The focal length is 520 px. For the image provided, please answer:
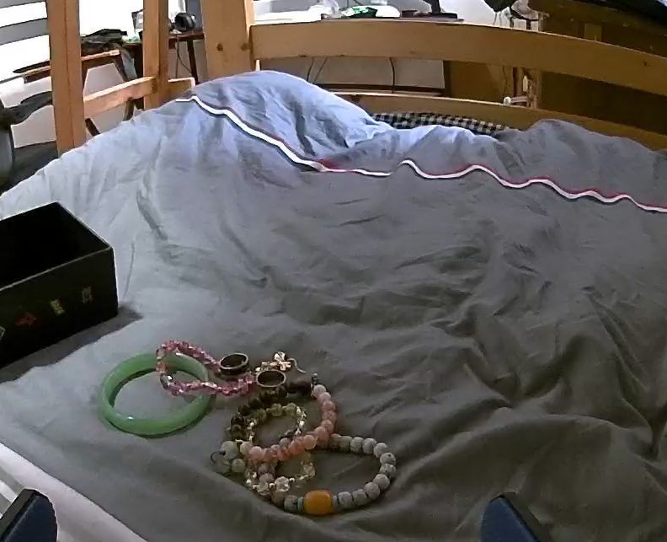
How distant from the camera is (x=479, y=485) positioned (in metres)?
0.246

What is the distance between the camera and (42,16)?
228.7 centimetres

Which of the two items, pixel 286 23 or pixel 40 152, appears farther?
pixel 40 152

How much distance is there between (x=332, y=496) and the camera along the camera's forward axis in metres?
0.245

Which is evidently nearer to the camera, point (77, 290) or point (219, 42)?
point (77, 290)

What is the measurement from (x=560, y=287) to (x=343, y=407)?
7.88 inches

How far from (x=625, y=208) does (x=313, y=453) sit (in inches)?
17.69

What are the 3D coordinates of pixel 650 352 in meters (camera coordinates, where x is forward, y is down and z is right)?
(0.313, 0.047, 0.223)

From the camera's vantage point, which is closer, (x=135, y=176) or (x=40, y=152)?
(x=135, y=176)

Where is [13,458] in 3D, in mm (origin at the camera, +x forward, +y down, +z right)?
(242, 102, -182)

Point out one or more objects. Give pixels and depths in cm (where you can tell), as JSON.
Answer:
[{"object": "wooden footboard", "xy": [508, 56], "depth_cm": 82.9}, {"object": "green bangle", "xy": [157, 394]}, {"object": "amber bead", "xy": [316, 503], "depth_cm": 24.0}, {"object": "pink beaded bracelet", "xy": [203, 373]}]

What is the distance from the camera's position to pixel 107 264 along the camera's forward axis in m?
0.387

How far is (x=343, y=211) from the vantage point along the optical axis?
20.59 inches

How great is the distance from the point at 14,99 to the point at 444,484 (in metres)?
2.516

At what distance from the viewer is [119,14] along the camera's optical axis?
87.51 inches

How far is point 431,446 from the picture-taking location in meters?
0.273

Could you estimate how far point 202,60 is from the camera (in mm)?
2163

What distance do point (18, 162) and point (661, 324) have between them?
5.414ft
